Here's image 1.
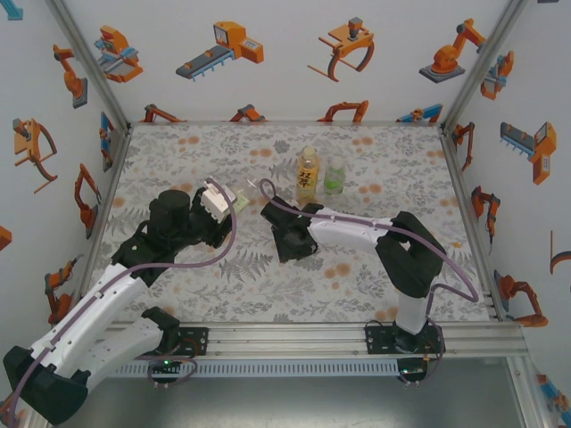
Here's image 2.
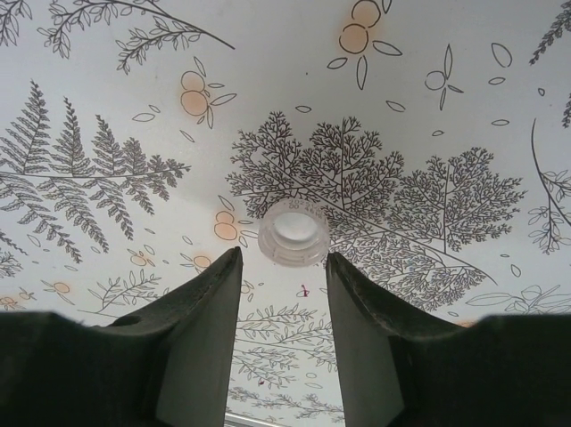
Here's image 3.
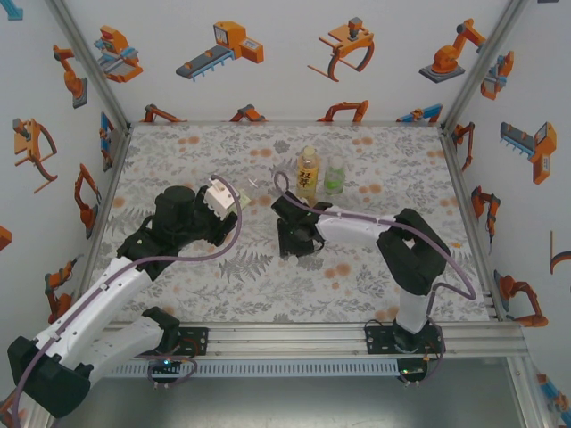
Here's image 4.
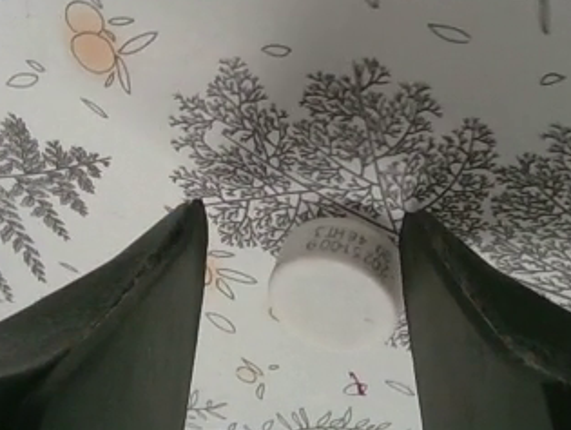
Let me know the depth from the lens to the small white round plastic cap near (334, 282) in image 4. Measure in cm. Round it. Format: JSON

{"value_cm": 15}

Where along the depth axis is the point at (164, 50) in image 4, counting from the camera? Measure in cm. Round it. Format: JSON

{"value_cm": 14}

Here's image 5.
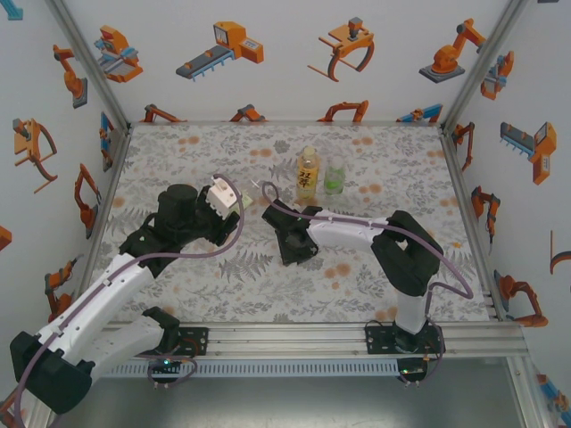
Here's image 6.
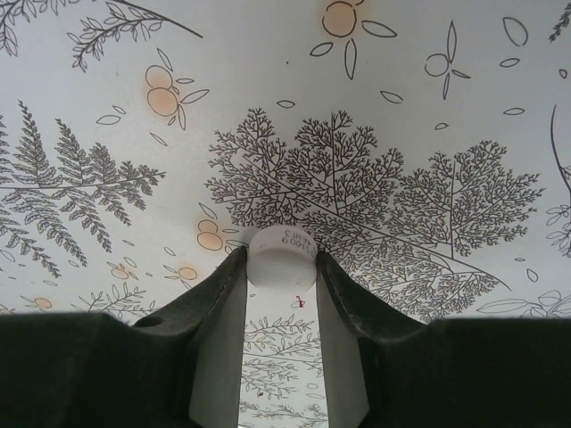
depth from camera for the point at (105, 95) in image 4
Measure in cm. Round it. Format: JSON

{"value_cm": 15}

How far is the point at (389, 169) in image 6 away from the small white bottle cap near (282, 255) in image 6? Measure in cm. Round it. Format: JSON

{"value_cm": 5}

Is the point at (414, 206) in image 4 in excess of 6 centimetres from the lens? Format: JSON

{"value": true}

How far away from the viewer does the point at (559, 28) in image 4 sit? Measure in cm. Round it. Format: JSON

{"value_cm": 12}

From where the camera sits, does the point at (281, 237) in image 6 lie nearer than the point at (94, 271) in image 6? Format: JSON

{"value": true}

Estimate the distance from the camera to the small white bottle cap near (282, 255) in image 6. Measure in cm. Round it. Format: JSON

{"value_cm": 14}

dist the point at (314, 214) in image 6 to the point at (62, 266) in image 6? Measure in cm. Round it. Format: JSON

{"value_cm": 13}

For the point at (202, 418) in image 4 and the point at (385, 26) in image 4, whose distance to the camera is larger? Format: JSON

{"value": "point at (202, 418) in image 4"}

